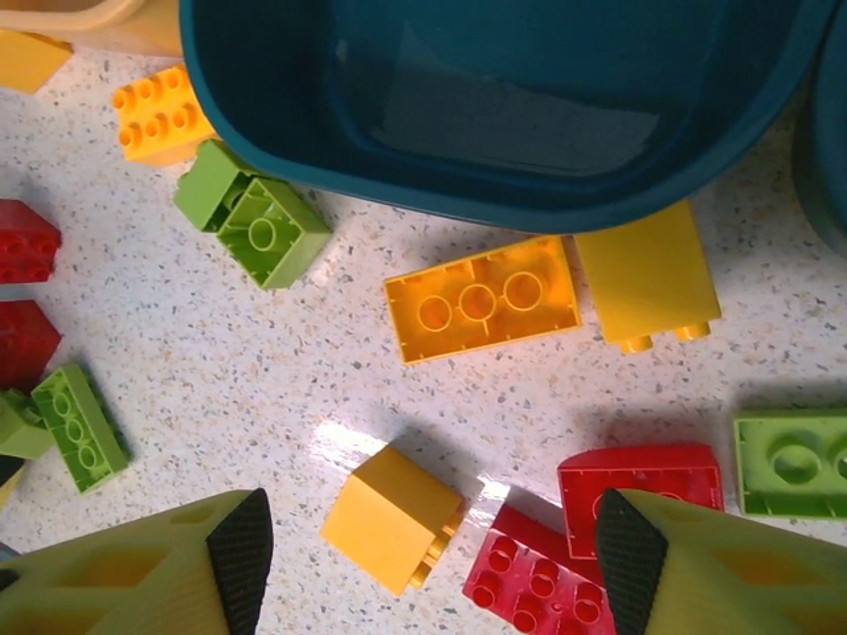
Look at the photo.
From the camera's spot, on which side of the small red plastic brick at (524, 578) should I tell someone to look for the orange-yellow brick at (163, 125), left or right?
left

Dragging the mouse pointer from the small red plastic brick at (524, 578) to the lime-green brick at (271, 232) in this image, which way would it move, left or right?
left

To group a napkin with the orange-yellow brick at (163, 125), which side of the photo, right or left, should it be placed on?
left

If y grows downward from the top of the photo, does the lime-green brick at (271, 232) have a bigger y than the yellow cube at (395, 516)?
no

